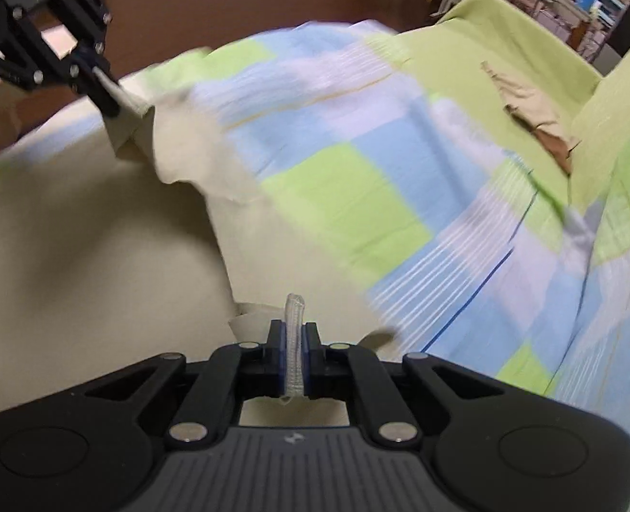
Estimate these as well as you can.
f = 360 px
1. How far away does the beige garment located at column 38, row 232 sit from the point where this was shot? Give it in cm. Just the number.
23.4
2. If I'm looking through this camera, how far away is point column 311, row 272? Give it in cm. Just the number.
24.6
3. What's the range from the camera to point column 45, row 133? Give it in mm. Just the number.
279
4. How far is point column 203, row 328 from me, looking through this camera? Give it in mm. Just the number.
239
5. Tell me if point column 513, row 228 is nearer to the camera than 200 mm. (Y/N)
N
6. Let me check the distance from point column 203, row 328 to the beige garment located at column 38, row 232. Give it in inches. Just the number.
6.7
